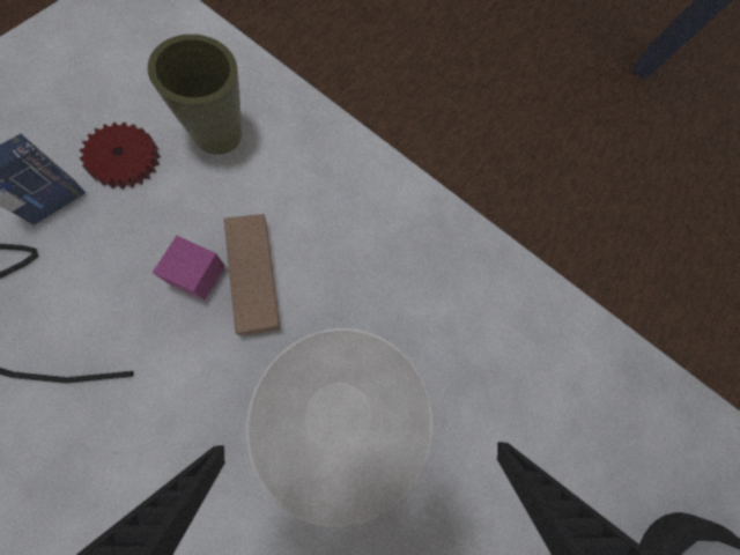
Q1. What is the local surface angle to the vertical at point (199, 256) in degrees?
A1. approximately 90 degrees

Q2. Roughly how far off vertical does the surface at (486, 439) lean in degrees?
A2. approximately 90 degrees

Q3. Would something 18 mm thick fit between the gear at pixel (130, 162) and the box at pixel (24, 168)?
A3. no

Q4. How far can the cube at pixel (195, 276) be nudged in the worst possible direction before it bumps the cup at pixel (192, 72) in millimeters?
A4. approximately 80 mm

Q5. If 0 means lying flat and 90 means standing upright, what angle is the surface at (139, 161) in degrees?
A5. approximately 1 degree

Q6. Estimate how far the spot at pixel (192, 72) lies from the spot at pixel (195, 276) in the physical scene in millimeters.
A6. approximately 154 mm

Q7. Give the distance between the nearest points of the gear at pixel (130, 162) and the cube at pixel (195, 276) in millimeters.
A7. approximately 66 mm

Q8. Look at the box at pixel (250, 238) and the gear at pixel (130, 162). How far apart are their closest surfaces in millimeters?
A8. approximately 73 mm

